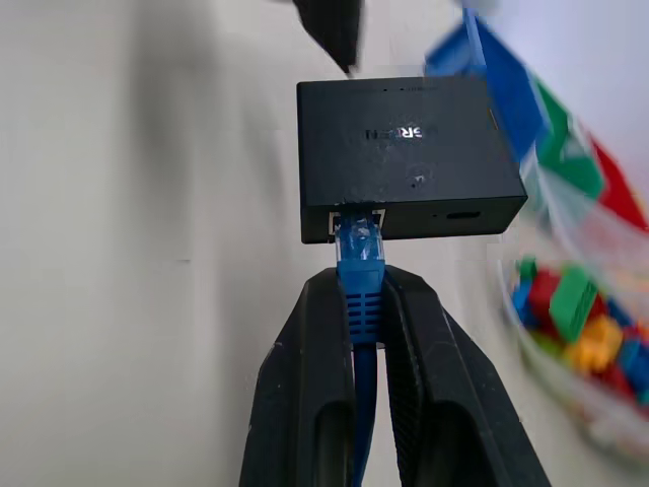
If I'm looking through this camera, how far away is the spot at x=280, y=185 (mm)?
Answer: Roughly 244 mm.
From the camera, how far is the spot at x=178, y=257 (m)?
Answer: Its depth is about 0.187 m.
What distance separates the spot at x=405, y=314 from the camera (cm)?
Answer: 7.5 cm.
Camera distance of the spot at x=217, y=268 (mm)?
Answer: 195 mm from the camera.
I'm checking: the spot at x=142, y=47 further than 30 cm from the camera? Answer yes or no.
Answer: No.
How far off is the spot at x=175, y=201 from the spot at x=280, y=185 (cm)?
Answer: ~6.7 cm
